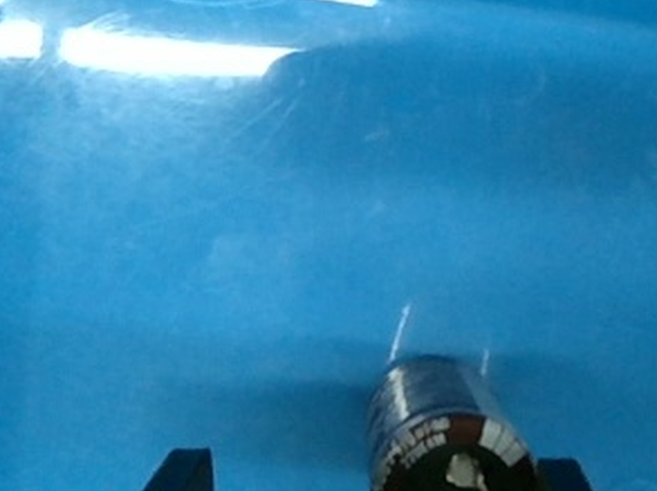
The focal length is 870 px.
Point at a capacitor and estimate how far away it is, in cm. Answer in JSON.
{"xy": [451, 467], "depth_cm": 15.3}
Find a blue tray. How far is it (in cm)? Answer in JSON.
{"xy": [128, 117], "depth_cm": 18.7}
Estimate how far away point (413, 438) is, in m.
0.154
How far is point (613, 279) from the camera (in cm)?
19.3
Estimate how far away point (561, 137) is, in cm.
18.8
